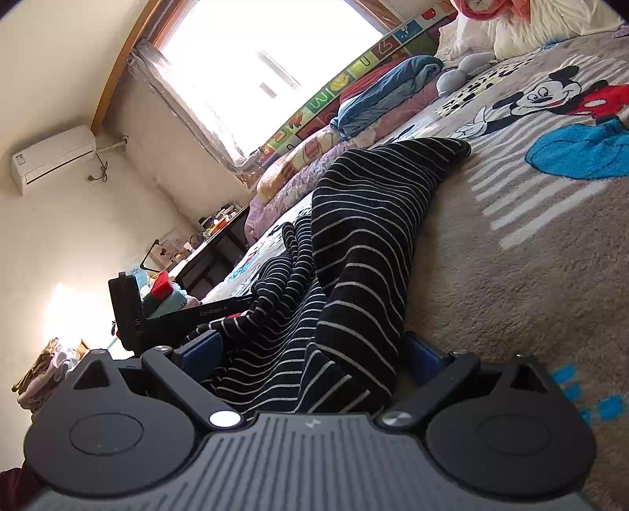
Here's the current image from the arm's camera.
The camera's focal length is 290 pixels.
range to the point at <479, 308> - 4.8 in.
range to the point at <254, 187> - 81.1 in.
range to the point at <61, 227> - 61.2 in.
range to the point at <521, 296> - 4.1 in.
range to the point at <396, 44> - 47.9 in.
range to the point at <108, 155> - 81.4 in.
